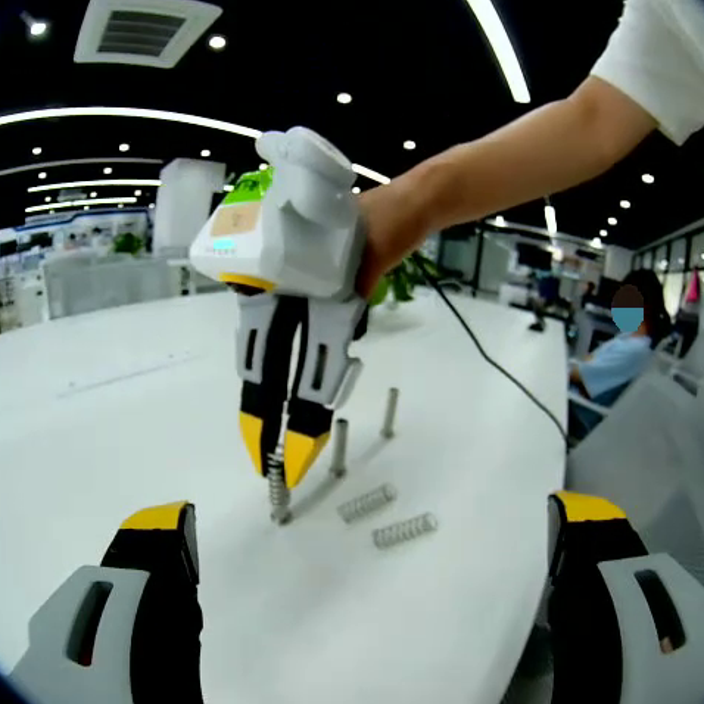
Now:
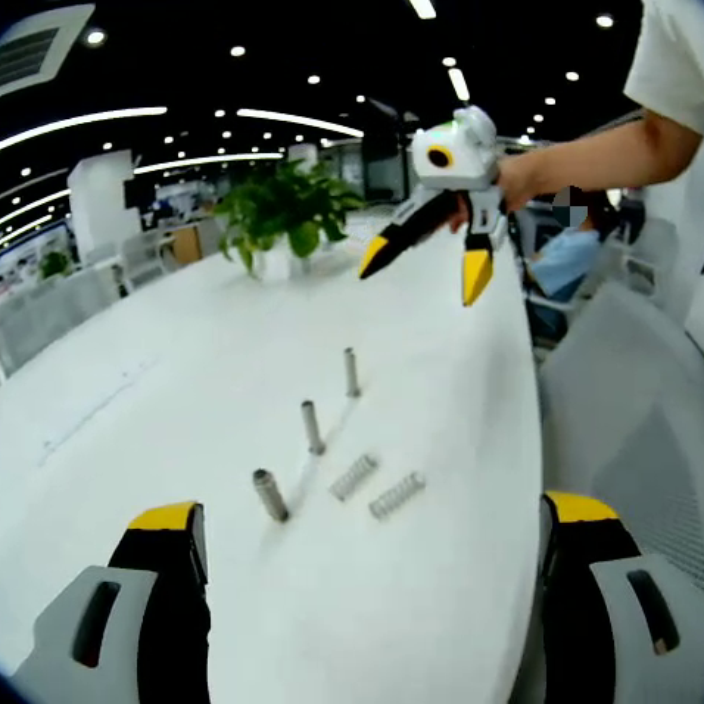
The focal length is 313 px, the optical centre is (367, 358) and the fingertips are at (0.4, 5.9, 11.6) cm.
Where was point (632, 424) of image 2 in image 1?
[656, 506]
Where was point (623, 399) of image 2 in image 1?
[646, 480]
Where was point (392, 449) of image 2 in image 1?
[410, 490]
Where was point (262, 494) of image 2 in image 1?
[273, 491]
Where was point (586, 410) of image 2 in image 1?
[609, 489]
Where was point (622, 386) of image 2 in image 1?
[646, 467]
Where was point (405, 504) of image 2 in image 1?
[411, 541]
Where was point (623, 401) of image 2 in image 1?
[646, 481]
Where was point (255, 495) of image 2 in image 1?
[266, 490]
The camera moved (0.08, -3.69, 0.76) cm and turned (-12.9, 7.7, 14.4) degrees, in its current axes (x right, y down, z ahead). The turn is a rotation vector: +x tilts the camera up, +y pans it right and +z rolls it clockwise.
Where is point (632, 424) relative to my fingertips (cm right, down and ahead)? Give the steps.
Match in image 1: (656, 506)
Lens distortion: too large to triangulate
Depth by eye ~ 19.6 cm
Right of the camera ~ 23.3 cm
Down from the camera ~ 5.9 cm
Offset = (right, down, depth) - fingertips = (23.3, 5.9, 19.6) - (0.4, 5.9, 11.6) = (22.9, 0.0, 8.0) cm
Between the fingers? no
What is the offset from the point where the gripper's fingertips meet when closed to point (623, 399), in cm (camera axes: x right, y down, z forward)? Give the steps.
Match in image 1: (646, 480)
Lens distortion: too large to triangulate
Depth by eye ~ 21.6 cm
Right of the camera ~ 23.8 cm
Down from the camera ~ 3.9 cm
Offset = (right, down, depth) - fingertips = (23.8, 3.9, 21.6) - (0.4, 5.9, 11.6) = (23.4, -2.0, 10.0) cm
Between the fingers? no
